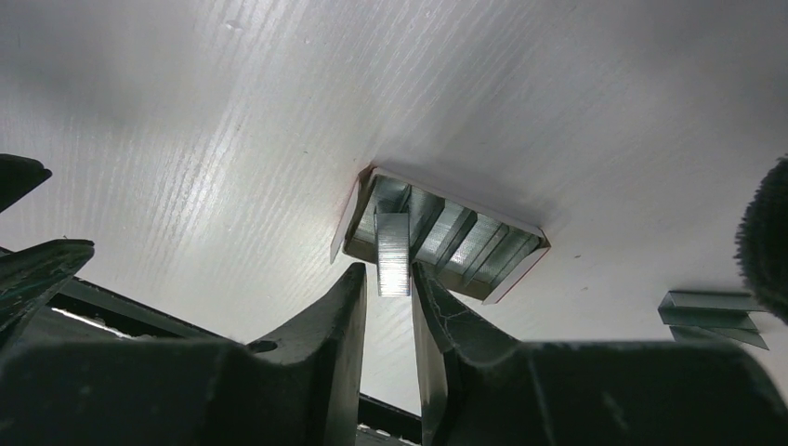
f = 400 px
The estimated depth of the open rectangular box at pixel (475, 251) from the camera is 0.16 m.
